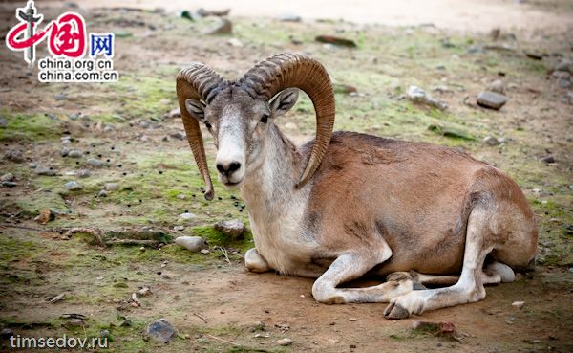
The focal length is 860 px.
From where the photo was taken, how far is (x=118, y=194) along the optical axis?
11.3 m

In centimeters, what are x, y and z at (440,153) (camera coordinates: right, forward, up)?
(178, 989, 26)

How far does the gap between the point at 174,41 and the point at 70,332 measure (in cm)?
1263

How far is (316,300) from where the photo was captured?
8766 millimetres

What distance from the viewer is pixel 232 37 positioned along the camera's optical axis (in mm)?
20219

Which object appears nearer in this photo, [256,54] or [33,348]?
[33,348]

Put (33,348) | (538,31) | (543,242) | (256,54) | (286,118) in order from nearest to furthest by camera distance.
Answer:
(33,348), (543,242), (286,118), (256,54), (538,31)

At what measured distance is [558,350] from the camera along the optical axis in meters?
7.60

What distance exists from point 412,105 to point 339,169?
6955mm

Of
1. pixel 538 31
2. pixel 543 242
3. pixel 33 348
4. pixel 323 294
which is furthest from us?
pixel 538 31

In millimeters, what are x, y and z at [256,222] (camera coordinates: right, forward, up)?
(-329, 9367, -502)

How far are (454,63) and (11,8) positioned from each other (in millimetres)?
12010

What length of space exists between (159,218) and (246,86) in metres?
2.60

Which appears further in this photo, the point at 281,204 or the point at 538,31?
the point at 538,31

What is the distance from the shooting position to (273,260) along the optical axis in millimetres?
9391

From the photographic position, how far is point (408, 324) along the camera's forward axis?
810 centimetres

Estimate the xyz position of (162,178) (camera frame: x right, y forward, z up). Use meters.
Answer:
(-1.73, 12.00, -0.03)

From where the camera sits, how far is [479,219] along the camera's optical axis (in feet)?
30.2

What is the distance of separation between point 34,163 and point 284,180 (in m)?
4.57

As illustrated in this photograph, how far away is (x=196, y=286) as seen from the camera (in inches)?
357

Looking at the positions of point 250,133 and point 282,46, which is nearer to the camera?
point 250,133

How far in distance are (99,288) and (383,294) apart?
2897 millimetres

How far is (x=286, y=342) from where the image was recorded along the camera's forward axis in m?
7.69
